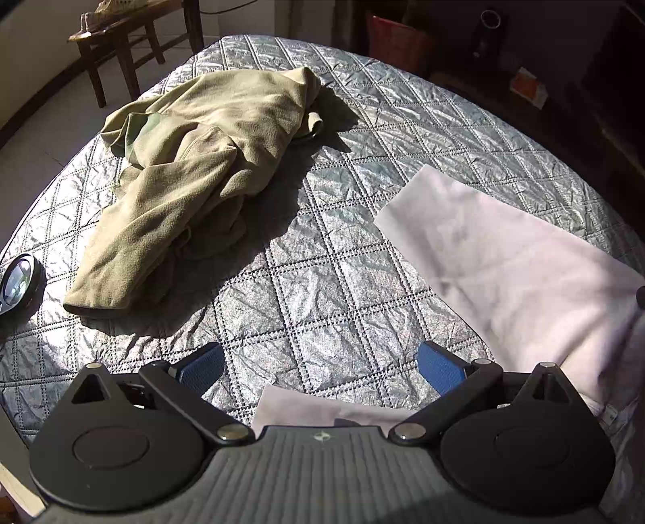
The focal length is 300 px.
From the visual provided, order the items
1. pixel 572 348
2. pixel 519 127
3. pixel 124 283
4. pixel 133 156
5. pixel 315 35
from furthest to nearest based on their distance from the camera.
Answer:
pixel 315 35, pixel 519 127, pixel 133 156, pixel 572 348, pixel 124 283

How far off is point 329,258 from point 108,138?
305 mm

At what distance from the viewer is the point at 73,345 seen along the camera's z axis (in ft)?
0.629

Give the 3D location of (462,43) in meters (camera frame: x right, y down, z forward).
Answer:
(0.466, -0.760, 0.687)

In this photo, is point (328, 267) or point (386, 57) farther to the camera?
point (386, 57)

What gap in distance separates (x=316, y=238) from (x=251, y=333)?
9.4 cm

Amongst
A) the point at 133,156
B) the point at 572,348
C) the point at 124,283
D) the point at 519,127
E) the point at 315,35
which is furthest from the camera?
the point at 315,35

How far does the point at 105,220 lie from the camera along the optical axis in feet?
0.752

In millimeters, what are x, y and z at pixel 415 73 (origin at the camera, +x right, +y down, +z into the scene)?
(283, -606, 726)

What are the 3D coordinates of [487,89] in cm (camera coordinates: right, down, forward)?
(49.4, -55.0, 66.5)

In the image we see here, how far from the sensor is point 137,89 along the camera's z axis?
76.8cm

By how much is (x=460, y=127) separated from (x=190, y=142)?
0.332 metres

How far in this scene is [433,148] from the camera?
31.3cm

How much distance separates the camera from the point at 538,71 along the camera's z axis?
24.19 inches

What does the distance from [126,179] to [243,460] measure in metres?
0.315

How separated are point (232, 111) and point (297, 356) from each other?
0.243 metres

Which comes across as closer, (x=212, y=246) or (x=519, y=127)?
(x=212, y=246)

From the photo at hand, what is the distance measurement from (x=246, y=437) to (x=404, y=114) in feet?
1.256

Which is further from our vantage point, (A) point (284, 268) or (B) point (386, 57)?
(B) point (386, 57)

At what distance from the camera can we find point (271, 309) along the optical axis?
0.727ft

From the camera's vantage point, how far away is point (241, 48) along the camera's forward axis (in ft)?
1.287

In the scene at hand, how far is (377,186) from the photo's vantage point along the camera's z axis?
27.9 cm

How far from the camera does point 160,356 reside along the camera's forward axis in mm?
199
